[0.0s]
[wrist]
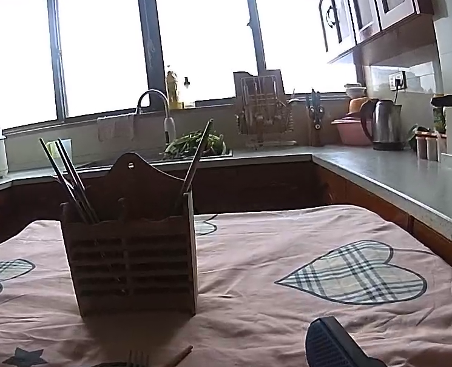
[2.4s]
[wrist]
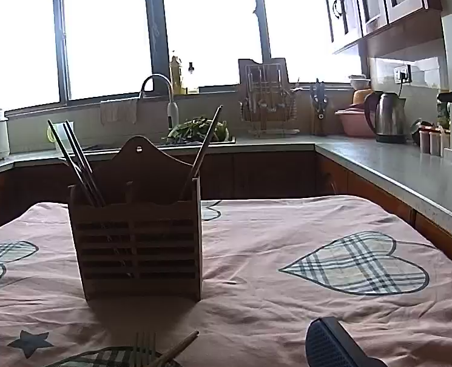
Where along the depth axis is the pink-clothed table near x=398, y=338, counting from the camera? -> 0.29 m
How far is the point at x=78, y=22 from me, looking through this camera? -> 2.24 m
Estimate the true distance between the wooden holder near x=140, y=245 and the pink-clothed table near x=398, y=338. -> 0.29 m
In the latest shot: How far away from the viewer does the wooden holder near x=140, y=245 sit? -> 0.40 m
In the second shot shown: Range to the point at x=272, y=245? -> 0.57 m
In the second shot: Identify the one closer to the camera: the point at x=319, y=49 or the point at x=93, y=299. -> the point at x=93, y=299
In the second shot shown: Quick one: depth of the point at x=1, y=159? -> 1.76 m
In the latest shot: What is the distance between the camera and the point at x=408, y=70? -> 1.67 m
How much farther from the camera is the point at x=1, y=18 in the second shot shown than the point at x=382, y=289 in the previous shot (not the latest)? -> 1.79 m
